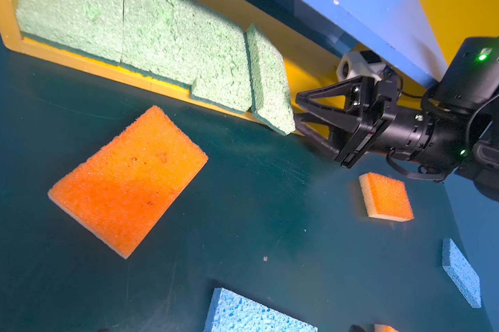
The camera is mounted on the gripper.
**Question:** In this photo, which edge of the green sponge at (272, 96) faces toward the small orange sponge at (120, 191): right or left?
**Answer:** left

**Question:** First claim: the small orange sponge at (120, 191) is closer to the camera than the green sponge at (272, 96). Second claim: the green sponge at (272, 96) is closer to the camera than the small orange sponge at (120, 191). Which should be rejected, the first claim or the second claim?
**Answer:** the second claim

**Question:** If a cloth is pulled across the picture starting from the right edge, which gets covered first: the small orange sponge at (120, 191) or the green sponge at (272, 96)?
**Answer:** the green sponge

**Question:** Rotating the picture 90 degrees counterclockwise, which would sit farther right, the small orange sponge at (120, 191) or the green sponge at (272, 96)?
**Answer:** the small orange sponge

